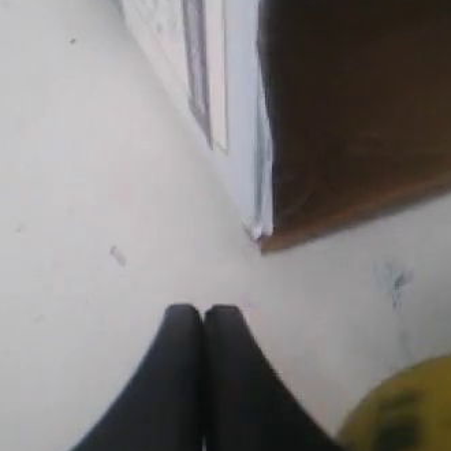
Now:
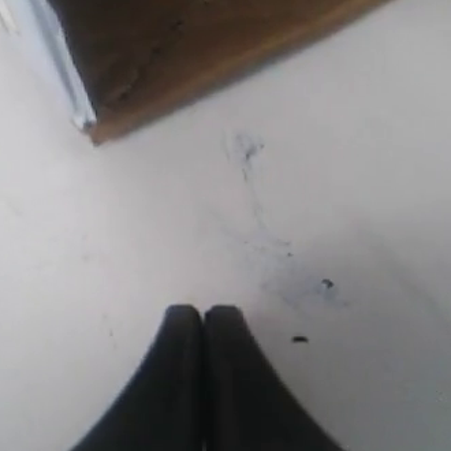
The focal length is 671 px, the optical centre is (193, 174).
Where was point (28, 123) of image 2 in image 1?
[204, 224]
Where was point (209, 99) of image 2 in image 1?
[364, 225]
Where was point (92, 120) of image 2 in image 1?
[268, 230]
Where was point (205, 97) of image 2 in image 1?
[360, 223]
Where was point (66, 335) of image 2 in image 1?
hidden
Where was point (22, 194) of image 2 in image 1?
[196, 287]
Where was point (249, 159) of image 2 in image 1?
[398, 287]
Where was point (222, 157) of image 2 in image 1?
[372, 281]
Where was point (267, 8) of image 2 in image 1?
[423, 152]
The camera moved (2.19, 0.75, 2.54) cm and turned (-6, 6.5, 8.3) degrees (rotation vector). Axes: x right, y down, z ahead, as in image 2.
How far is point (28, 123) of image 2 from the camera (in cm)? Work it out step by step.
Match in image 1: (204, 224)
Lens distortion: small
Without the rotation = (204, 224) rotated by (6, -6.5, -8.3) degrees = (130, 157)
Parallax in x = 130 - 28 = 102 px
Pixels from centre = 130 - 193 = -63 px
Depth = (focal length × move right - pixels from centre × move ahead) / parallax = (671 × 2.19 - (-63) × 2.54) / 102 = (1469.49 - (-160.02)) / 102 = 1629.51 / 102 = 16.0 cm
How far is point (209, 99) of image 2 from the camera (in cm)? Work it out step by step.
Match in image 1: (364, 225)
Lens distortion: small
Without the rotation = (364, 225) rotated by (6, -6.5, -8.3) degrees = (285, 135)
Parallax in x = 285 - 209 = 76 px
Pixels from centre = 285 - 193 = 92 px
Depth = (focal length × move right - pixels from centre × move ahead) / parallax = (671 × 2.19 - 92 × 2.54) / 76 = (1469.49 - 233.68) / 76 = 1235.81 / 76 = 16.3 cm
